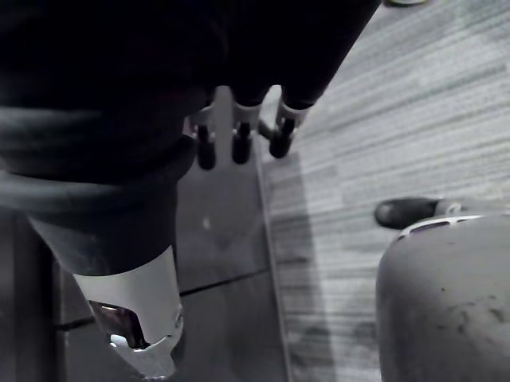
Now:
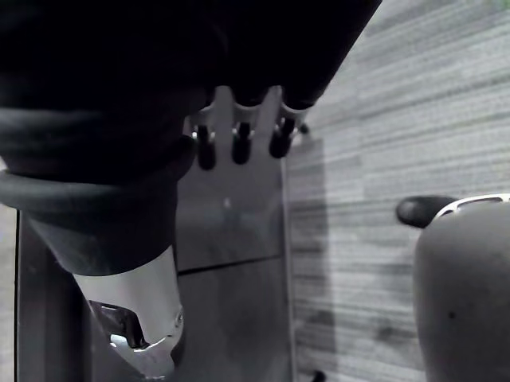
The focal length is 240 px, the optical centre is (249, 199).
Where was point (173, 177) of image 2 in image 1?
on the gripper
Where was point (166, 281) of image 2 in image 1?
on the gripper
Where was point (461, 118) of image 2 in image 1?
[423, 123]
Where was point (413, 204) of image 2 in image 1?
[389, 207]
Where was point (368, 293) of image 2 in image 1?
[357, 298]
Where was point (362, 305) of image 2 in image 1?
[352, 312]
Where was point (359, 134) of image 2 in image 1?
[332, 144]
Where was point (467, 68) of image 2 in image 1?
[424, 77]
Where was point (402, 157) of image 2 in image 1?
[374, 163]
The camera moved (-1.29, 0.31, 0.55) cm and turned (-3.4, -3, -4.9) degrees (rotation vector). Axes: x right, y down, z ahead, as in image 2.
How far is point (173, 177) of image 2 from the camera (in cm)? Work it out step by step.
Same point in image 1: it moves with the camera, so can't triangulate
Estimated depth ≈ 5.6 cm
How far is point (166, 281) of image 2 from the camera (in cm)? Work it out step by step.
Same point in image 1: it moves with the camera, so can't triangulate
Estimated depth ≈ 7.1 cm
